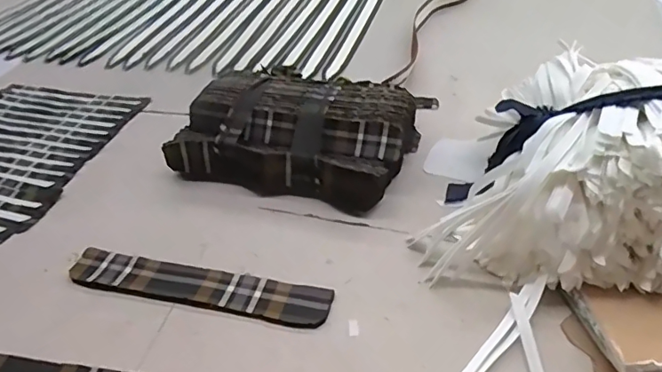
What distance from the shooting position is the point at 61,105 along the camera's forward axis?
0.815 m

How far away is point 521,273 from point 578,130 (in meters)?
0.139

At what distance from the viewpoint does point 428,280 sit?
479 mm

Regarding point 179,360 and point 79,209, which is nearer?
point 179,360

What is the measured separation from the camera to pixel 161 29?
1.008 meters

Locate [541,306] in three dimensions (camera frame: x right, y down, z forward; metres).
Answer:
(0.183, 0.105, 0.443)

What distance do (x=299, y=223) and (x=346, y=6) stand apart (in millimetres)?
640

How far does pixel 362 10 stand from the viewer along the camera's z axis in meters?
1.019

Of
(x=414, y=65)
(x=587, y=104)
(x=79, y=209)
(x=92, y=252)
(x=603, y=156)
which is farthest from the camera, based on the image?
(x=414, y=65)

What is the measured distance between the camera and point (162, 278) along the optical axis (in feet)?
1.636

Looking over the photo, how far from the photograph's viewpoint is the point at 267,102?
2.054 ft

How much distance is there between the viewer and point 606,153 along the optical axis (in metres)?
0.417

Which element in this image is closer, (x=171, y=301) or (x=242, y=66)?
(x=171, y=301)

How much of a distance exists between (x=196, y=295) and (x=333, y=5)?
2.499 feet

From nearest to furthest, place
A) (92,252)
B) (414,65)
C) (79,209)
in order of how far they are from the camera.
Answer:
(92,252)
(79,209)
(414,65)

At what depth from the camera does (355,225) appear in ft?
1.807

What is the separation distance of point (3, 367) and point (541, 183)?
48.5 cm

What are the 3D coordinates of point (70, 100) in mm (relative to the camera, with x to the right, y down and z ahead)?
(-416, -136, 820)

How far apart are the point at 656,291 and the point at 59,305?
53.6 cm

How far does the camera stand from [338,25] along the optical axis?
3.211ft

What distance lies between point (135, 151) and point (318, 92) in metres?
0.252

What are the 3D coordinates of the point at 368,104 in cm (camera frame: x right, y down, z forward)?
(4.4, -9.6, 60.1)
